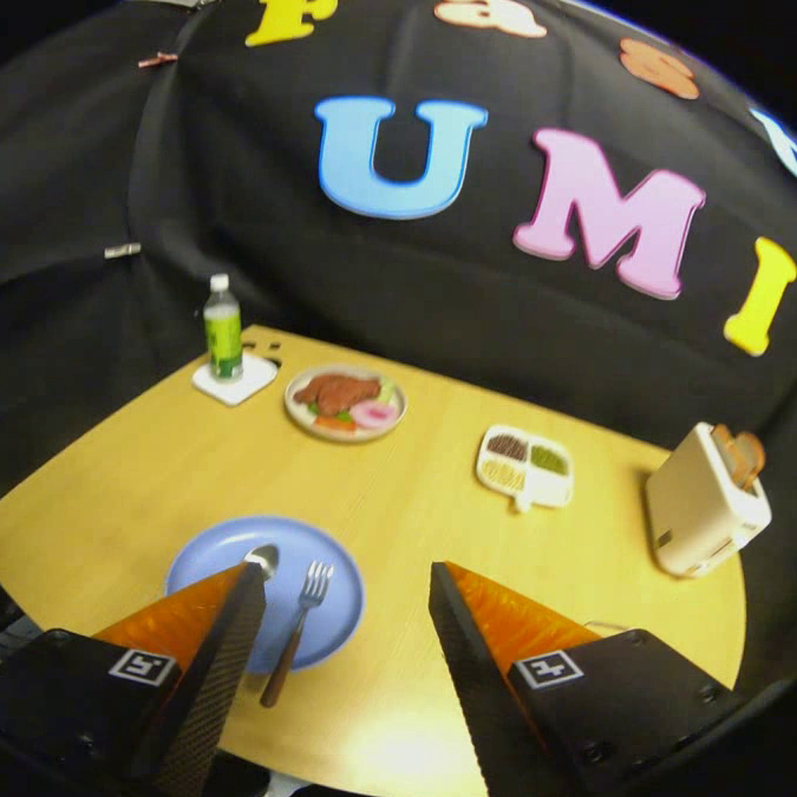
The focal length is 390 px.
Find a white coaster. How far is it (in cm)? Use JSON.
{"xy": [230, 391], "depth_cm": 66.2}
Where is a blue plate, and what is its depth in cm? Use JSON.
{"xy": [220, 548], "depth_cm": 38.8}
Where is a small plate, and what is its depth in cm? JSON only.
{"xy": [334, 426], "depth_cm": 59.6}
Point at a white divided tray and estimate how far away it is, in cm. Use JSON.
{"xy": [518, 477], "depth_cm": 53.7}
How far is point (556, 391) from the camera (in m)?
0.763
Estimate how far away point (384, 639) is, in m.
0.330
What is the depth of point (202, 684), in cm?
6.6
